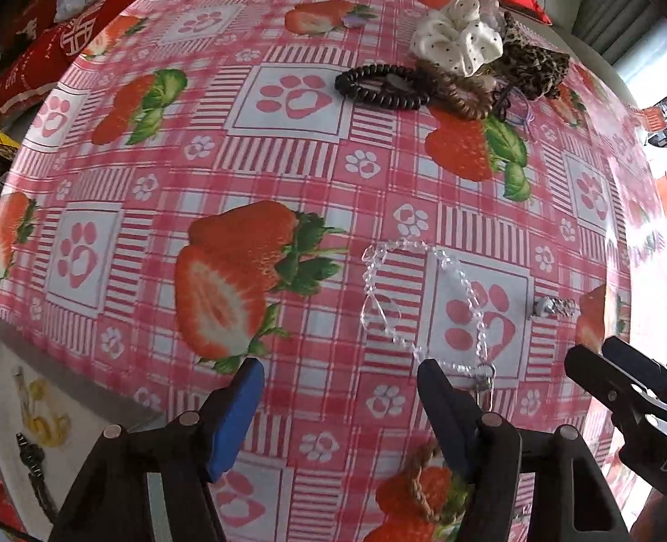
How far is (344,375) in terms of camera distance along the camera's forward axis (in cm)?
12.6

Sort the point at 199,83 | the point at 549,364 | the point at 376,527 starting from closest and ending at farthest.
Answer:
the point at 376,527
the point at 549,364
the point at 199,83

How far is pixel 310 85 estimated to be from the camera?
15.5cm

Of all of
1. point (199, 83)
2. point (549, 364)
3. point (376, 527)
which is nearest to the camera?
point (376, 527)

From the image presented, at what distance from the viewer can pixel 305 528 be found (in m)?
0.11

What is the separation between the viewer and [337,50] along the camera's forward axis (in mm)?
164

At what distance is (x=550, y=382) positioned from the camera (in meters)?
0.13

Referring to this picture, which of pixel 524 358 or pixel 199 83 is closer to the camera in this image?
pixel 524 358

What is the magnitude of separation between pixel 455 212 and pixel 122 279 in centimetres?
19.1

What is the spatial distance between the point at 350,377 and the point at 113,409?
13.6cm

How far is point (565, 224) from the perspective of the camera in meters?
0.15

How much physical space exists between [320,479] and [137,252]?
6.18 inches

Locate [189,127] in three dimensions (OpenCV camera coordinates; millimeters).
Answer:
(-91, -92, 145)

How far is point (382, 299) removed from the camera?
13.3cm

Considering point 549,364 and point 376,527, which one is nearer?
point 376,527

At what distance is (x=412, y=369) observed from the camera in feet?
0.42

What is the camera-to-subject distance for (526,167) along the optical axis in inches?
6.14

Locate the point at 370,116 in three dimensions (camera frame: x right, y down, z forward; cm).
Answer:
(2.2, -9.5, 15.2)

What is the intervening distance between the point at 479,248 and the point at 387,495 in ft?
0.48

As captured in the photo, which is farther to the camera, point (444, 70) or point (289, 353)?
point (444, 70)

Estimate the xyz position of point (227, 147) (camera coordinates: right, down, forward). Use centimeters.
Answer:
(-6.1, -7.2, 14.4)

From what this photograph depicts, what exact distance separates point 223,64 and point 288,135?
97 millimetres

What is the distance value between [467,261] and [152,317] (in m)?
0.17
